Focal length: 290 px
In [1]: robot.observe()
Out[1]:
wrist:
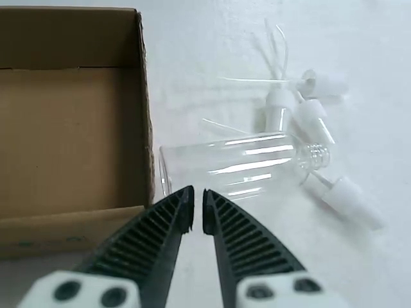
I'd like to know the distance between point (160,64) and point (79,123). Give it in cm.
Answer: roughly 8.7cm
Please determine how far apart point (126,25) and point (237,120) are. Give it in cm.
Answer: roughly 10.7cm
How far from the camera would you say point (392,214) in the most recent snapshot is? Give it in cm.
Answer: roughly 21.4cm
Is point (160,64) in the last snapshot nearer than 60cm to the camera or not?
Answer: yes
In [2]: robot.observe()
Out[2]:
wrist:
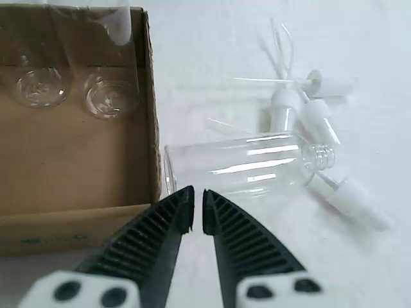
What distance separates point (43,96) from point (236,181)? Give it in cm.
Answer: roughly 15.6cm
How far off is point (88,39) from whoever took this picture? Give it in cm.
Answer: roughly 21.2cm
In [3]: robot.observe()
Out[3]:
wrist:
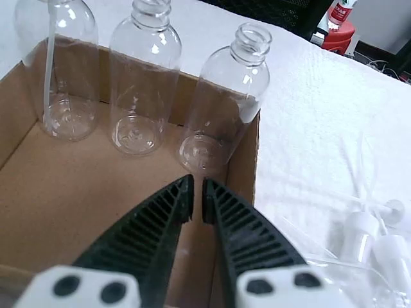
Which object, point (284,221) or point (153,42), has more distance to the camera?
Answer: point (284,221)
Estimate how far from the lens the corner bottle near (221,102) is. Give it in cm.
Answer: roughly 17.7cm
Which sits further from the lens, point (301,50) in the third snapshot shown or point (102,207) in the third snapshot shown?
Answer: point (301,50) in the third snapshot shown
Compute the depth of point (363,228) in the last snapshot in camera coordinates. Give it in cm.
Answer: roughly 23.8cm
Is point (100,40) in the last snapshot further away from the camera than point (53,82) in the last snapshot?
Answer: yes
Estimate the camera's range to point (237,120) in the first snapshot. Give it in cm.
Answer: roughly 23.6cm
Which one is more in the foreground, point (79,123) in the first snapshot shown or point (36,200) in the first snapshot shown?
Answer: point (36,200) in the first snapshot shown
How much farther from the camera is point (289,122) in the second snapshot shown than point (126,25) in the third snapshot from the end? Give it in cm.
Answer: 3.1cm
